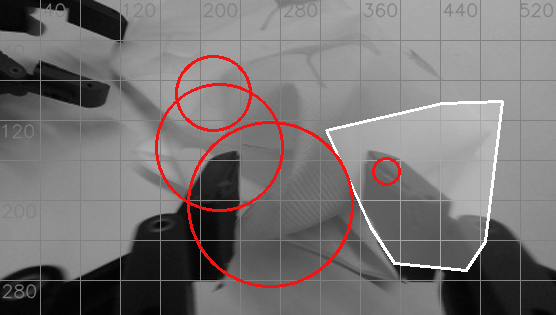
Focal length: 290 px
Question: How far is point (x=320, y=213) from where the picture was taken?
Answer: From where the picture was taken, point (x=320, y=213) is about 0.100m away.

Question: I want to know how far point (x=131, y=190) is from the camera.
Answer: The distance between the lens and point (x=131, y=190) is 0.179m.

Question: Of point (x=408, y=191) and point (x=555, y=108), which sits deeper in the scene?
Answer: Seen from the camera, of point (x=408, y=191) and point (x=555, y=108) the further one is point (x=555, y=108).

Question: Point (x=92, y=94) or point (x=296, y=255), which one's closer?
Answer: Between point (x=296, y=255) and point (x=92, y=94), the one closer to the camera is point (x=296, y=255).

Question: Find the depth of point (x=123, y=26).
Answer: Point (x=123, y=26) is at a depth of 0.230m.

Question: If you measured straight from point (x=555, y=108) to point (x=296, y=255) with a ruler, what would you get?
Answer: In the real scene, point (x=555, y=108) and point (x=296, y=255) are separated by 0.200m, point to point.

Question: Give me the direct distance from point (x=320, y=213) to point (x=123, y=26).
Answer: As the crow flies, point (x=320, y=213) to point (x=123, y=26) is 0.229m.

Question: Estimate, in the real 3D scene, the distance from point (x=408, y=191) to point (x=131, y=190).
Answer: From point (x=408, y=191) to point (x=131, y=190) it is 0.165m.

